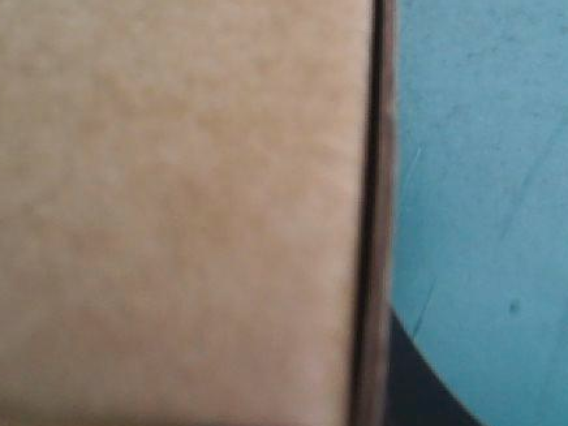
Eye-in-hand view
What is the depth value of the surface at (386, 297)? [centimeters] 24.0 centimeters
What's the straight distance from the surface at (476, 313) over to the surface at (528, 257)? [centimeters] 2.9 centimeters
The surface at (528, 257) — depth? [centimeters] 23.6 centimeters
How far from the camera would you say the surface at (464, 133) is? [centimeters] 23.2 centimeters
How far away from the viewer does the surface at (425, 46) sit? [centimeters] 22.9 centimeters
